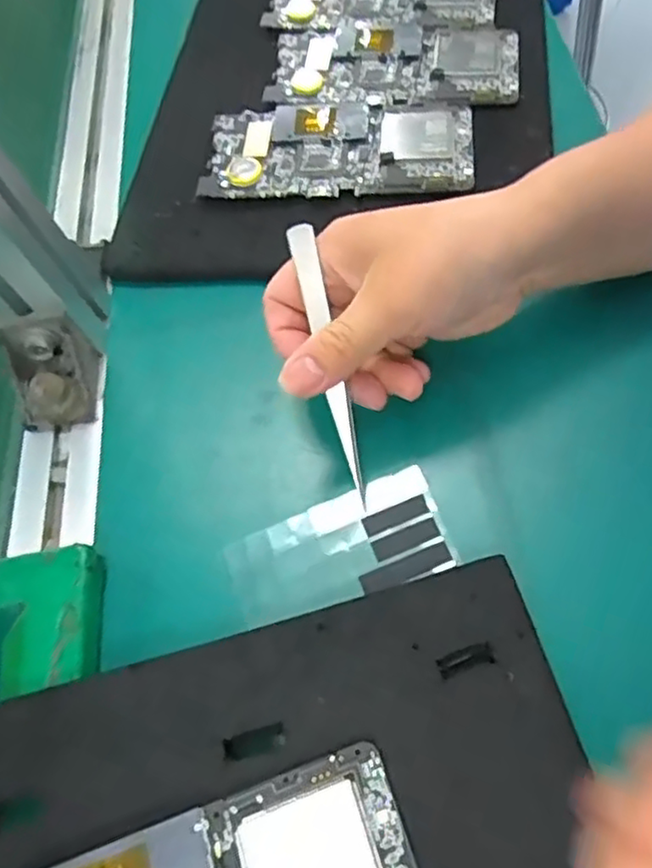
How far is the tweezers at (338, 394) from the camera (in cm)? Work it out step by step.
Opposite edges: (302, 223), (365, 508)
Real span across the view ≈ 12.5 cm
Span in the image = √((365 - 302)² + (508 - 223)²) = 292 px
Focal length ≈ 680 px
Distance from the camera = focal length · real span / span in the image = 680 · 12.5 / 292 = 29.1 cm
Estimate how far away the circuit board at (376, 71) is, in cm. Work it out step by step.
Opposite edges: (277, 63), (519, 66)
Real span across the view ≈ 15.6 cm
Span in the image = √((519 - 277)² + (66 - 63)²) = 242 px
Distance from the camera = focal length · real span / span in the image = 680 · 15.6 / 242 = 43.8 cm
